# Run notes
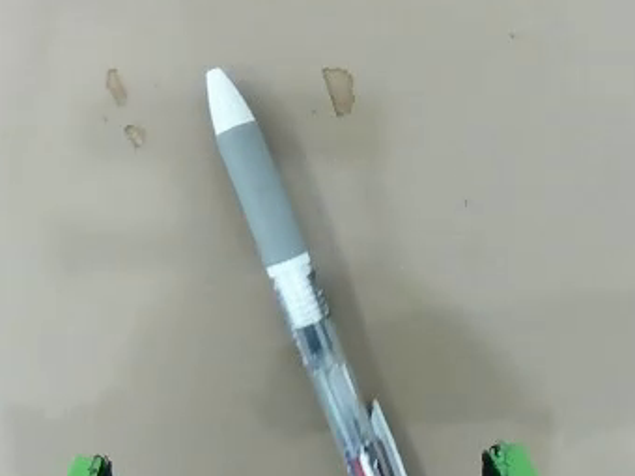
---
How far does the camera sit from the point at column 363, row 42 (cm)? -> 16.5
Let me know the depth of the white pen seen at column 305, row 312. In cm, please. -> 16.3
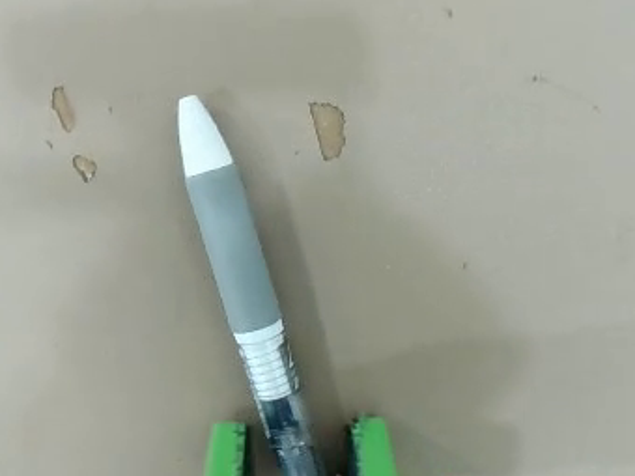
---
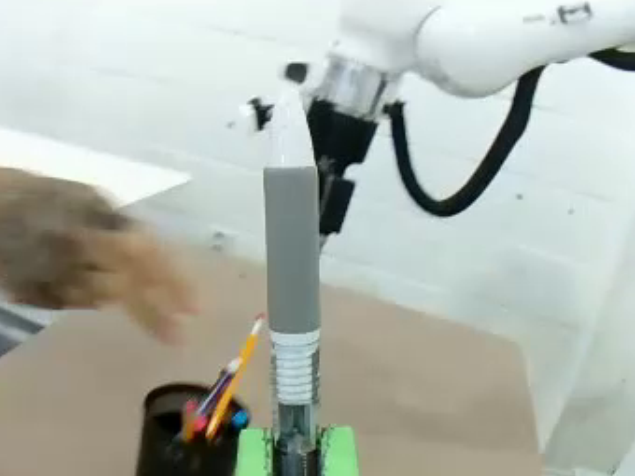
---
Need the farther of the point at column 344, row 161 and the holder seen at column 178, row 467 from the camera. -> point at column 344, row 161
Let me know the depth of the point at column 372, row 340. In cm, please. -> 90.9
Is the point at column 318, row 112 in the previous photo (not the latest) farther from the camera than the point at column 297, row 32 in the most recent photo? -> No.
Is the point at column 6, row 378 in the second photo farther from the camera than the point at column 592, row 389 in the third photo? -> No.
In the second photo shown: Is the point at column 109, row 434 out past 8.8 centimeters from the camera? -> Yes.
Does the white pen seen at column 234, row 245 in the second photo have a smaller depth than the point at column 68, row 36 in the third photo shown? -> Yes.
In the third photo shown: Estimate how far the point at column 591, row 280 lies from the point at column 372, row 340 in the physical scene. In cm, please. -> 120.2
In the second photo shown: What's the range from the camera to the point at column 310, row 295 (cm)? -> 14.7
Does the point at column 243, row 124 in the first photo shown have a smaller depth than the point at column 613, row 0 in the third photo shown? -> Yes.
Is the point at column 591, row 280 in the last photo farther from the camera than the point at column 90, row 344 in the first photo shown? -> Yes.
